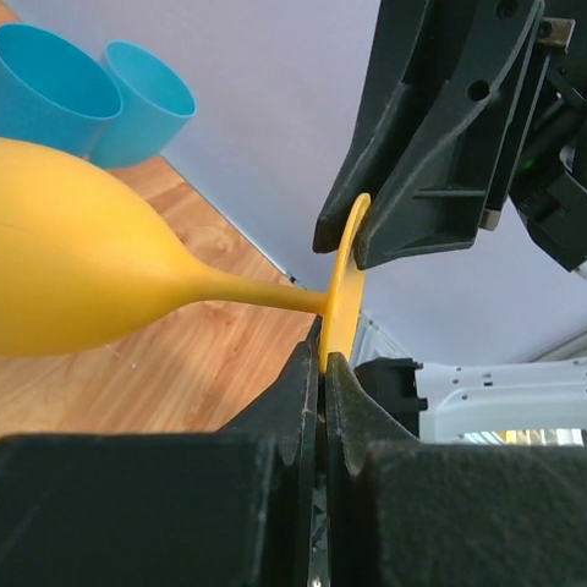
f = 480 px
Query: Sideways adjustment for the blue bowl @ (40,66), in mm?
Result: 213 mm to the left or so.
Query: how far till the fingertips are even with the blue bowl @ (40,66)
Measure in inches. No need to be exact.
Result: 10 in ahead.
